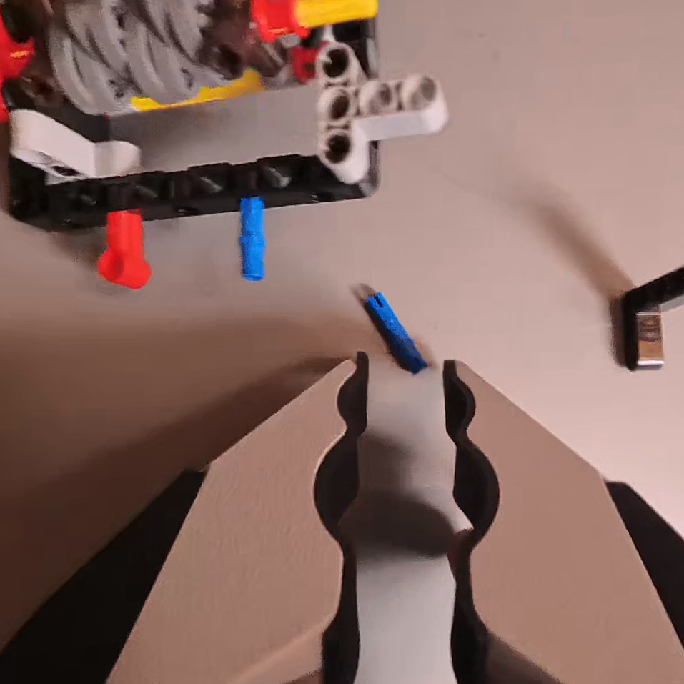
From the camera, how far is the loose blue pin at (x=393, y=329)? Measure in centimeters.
15cm
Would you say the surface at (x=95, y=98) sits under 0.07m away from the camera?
no
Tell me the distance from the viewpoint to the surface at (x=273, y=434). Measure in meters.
0.10m
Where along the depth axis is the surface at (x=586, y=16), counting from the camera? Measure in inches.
7in
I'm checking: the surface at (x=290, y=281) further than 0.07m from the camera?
yes
